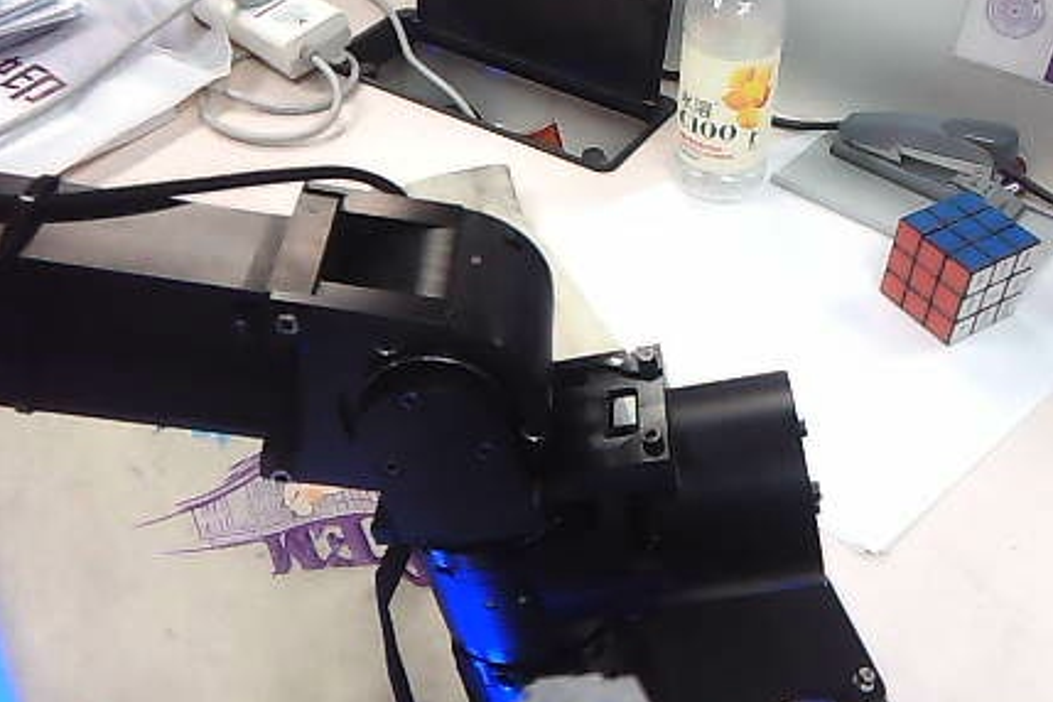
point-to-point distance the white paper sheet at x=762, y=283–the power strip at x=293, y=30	0.403 m.
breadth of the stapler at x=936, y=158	0.054 m.
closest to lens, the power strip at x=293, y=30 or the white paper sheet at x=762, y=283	The white paper sheet.
